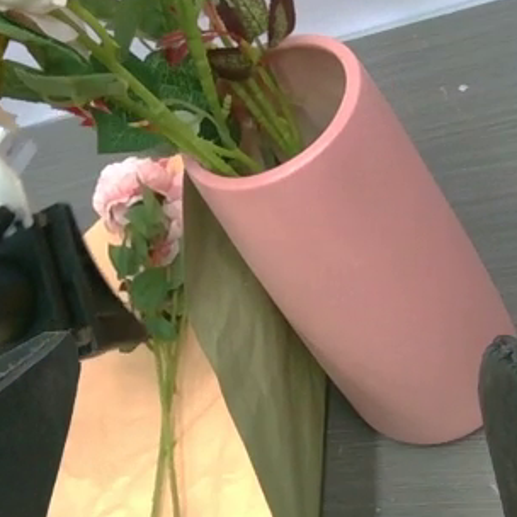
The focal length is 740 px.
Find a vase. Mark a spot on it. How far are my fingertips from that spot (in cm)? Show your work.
Where the fingertips would meet: at (272, 352), depth ≈ 14.9 cm
Vase: at (342, 227), depth ≈ 31.5 cm
Ahead = object depth − fingertip depth = 31.5 − 14.9 = 16.6 cm
Right of the fingertips ≈ 2.7 cm
Down from the fingertips ≈ -3.3 cm
Distance = √(ahead² + right² + down²) = √(16.6² + 2.7² + (-3.3)²) = 17.1 cm
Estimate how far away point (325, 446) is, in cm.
52.3
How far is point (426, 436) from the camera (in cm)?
46.9
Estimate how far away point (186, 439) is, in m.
0.575
